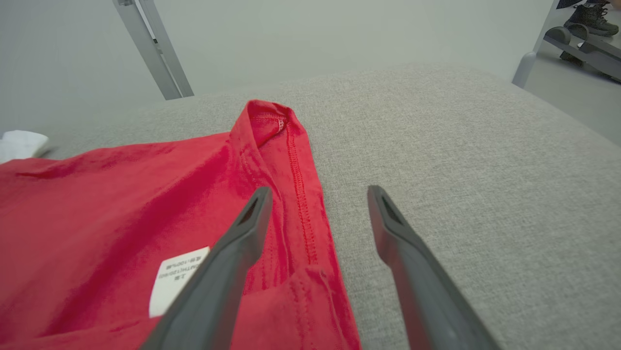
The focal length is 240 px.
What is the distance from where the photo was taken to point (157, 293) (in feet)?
0.378

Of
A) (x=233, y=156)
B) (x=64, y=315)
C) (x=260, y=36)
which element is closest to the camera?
(x=64, y=315)

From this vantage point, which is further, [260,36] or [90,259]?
[260,36]

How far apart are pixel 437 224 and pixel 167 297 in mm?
151

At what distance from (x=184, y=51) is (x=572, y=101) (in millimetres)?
1340

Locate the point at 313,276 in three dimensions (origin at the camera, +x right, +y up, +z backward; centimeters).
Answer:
(0.1, -4.4, -10.4)

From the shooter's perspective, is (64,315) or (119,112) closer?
(64,315)

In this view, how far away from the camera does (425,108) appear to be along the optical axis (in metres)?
0.239

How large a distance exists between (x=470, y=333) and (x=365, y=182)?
0.401 feet

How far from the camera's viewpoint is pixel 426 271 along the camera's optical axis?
67mm

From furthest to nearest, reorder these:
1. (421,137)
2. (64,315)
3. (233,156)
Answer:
(421,137) → (233,156) → (64,315)

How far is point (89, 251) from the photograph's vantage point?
0.412ft

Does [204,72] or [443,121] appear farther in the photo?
[204,72]

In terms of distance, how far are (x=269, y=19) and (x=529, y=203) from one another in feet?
1.918

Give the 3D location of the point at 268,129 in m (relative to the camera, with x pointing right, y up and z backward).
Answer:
(-0.036, 0.039, -0.207)

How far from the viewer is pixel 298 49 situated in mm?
585

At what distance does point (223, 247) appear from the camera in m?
0.074

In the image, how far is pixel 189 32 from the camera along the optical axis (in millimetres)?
534

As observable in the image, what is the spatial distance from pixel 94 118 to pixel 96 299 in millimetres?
295

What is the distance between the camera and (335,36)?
57.5cm

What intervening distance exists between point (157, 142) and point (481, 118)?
0.311 m

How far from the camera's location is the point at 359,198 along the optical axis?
160 mm

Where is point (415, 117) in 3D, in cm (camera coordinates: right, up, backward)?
(10.1, 5.4, -22.7)
